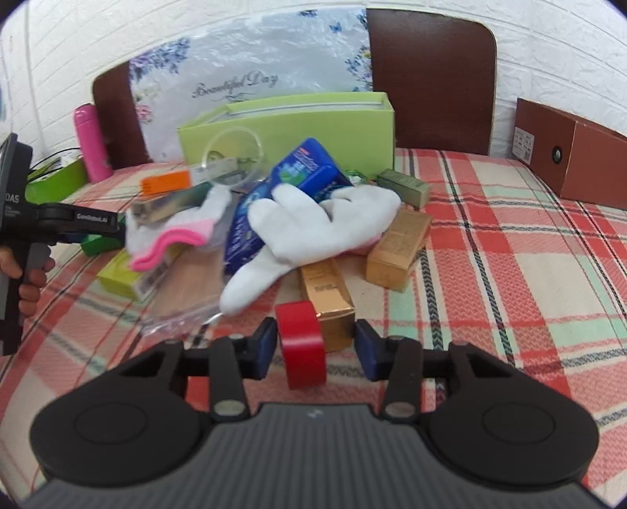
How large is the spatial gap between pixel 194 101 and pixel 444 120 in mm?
451

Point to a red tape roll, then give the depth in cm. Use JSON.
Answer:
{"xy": [302, 345], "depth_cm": 11.3}

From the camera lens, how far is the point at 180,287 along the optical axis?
8.21 inches

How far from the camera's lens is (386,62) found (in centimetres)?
37.6

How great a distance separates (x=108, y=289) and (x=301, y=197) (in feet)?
0.652

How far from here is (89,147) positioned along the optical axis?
1.612 feet

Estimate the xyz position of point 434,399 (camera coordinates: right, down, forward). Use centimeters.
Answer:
(6.3, 7.8, 13.1)

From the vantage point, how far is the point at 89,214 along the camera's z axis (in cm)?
20.3

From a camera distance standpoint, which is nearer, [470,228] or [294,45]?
[470,228]

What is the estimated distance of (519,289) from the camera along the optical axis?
0.190 metres

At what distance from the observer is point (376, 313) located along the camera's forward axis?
19.0cm

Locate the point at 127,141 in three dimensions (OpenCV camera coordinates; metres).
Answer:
(-0.436, -0.262, 0.542)

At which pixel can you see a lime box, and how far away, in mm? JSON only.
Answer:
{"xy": [290, 125], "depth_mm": 313}

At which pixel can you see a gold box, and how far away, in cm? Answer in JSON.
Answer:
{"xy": [329, 309], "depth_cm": 13.4}

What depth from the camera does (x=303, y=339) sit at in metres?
0.114

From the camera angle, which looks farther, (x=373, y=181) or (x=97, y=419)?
(x=373, y=181)

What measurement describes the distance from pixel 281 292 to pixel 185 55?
1.617 ft

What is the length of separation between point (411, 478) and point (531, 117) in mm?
501

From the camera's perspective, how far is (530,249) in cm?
22.4

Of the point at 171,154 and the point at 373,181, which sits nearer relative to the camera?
the point at 373,181
